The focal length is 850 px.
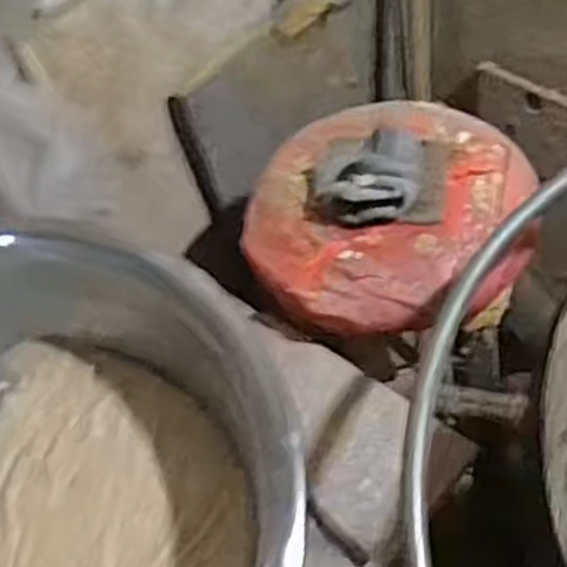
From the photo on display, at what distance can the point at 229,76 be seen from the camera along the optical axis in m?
1.109

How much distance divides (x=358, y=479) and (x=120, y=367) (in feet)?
0.854

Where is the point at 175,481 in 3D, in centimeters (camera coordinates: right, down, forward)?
(-9.5, 18.0, 79.0)

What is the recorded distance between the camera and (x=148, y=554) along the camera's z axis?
2.480ft

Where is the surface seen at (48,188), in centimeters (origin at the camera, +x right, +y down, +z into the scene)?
(-22.7, -9.2, 89.8)

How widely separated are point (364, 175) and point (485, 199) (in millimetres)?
136

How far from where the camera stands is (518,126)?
4.256 feet

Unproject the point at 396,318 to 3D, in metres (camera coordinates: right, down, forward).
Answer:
(0.116, 0.036, 0.865)

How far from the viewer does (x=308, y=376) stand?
0.895 meters

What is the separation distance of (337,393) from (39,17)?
1.576 ft

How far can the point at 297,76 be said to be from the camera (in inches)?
48.35

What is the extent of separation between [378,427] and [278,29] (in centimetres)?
56.1

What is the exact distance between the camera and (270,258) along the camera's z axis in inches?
36.94

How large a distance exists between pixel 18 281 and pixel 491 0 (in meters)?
0.749

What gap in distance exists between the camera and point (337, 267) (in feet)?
2.907

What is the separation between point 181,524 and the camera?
764 millimetres

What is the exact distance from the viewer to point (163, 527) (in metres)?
0.766
